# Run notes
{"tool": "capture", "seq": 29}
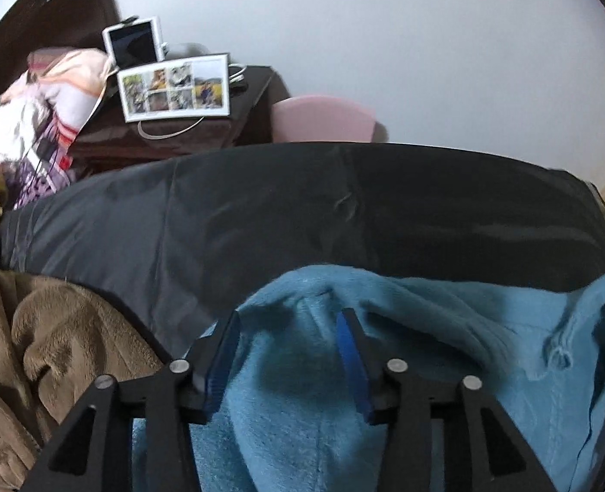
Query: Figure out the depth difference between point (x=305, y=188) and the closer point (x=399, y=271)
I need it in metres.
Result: 0.027 m
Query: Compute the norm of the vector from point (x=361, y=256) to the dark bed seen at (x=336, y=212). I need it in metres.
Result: 0.039 m
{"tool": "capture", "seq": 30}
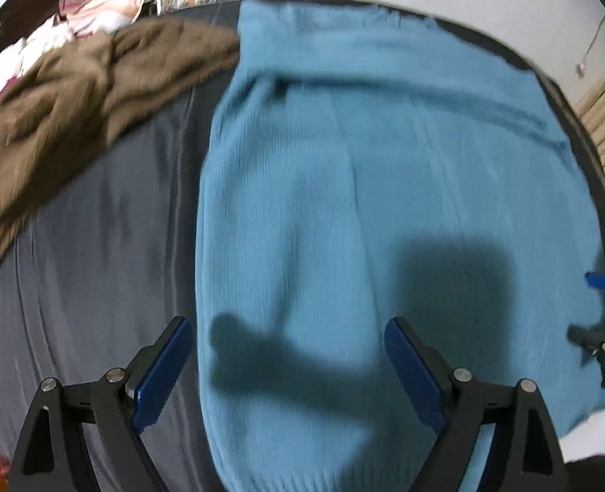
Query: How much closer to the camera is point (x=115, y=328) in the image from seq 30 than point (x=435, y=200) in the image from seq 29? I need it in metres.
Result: 0.072 m
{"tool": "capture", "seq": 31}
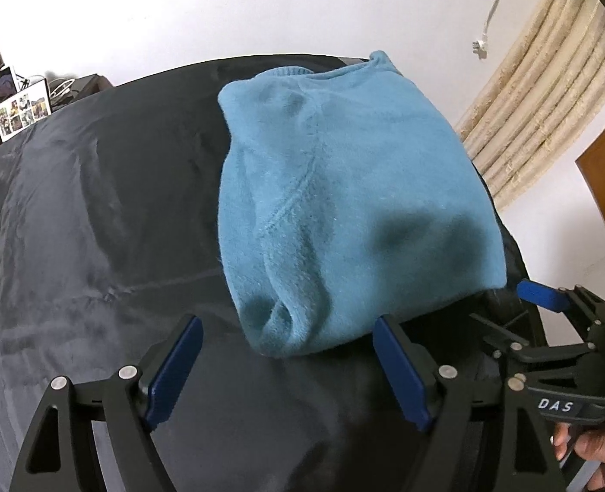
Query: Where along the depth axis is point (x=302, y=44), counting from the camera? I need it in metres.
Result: 0.656 m
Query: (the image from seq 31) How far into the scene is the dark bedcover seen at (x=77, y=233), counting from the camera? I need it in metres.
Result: 0.186 m
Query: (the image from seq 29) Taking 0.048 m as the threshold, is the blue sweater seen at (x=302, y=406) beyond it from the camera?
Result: yes
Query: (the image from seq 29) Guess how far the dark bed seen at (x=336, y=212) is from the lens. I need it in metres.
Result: 0.196 m
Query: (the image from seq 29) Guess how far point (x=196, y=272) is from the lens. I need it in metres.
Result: 0.166 m
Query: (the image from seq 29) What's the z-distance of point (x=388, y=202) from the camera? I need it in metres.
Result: 0.204 m
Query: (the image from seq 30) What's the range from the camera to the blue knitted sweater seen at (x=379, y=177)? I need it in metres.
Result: 0.179 m
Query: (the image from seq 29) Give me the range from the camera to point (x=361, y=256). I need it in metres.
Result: 0.180 m
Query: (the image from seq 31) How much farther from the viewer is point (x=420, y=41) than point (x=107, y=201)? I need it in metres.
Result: 0.399 m
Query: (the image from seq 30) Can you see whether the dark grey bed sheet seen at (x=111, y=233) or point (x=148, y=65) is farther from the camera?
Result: point (x=148, y=65)
